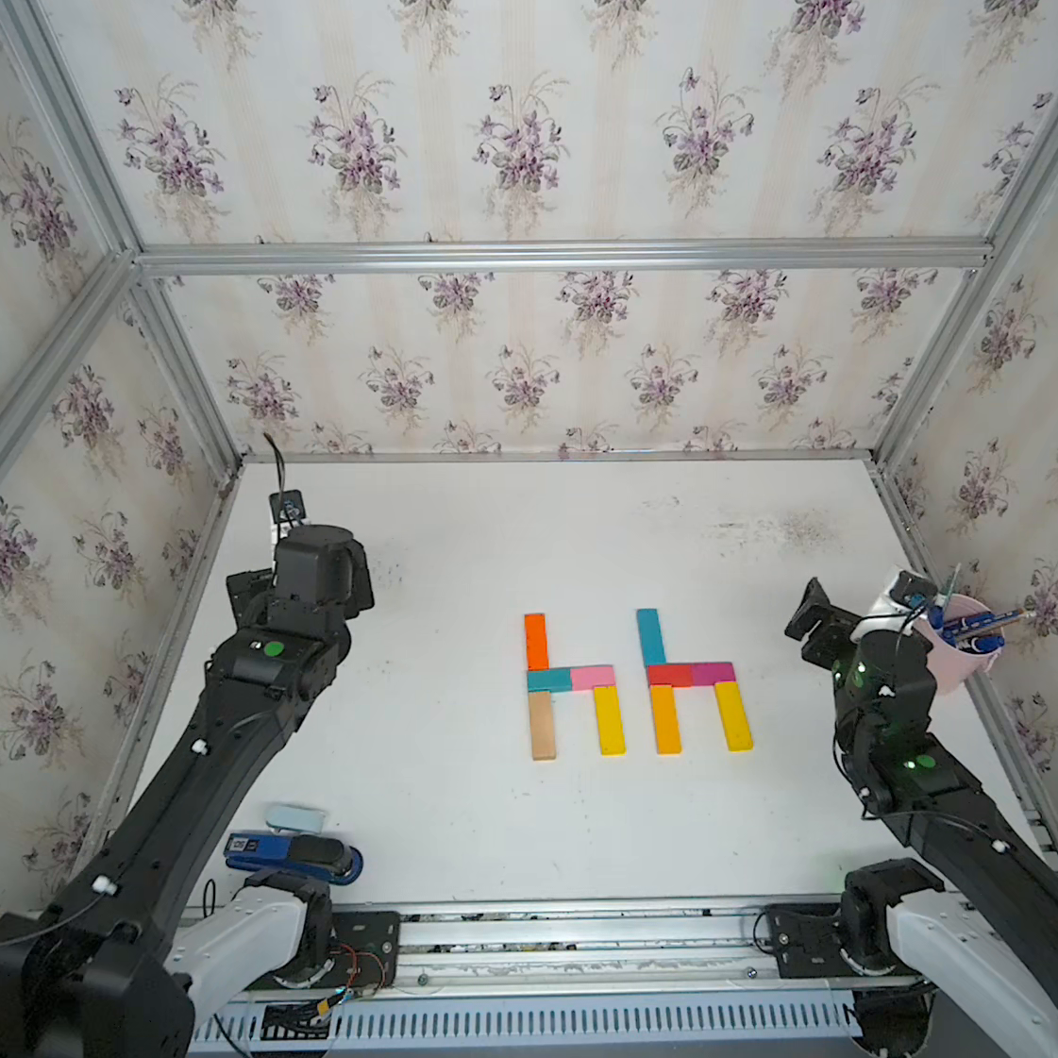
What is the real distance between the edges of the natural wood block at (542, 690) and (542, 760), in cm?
9.2
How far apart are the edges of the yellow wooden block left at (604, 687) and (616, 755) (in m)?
0.088
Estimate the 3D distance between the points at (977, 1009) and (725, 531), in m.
0.691
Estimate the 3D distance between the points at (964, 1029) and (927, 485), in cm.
78.4
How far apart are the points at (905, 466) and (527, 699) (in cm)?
81.0
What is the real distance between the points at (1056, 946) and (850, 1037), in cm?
34.9
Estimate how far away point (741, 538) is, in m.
1.122
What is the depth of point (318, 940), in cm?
65.6
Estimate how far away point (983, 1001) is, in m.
0.541
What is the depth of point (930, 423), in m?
1.168
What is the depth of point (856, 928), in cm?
67.0
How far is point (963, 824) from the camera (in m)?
0.548
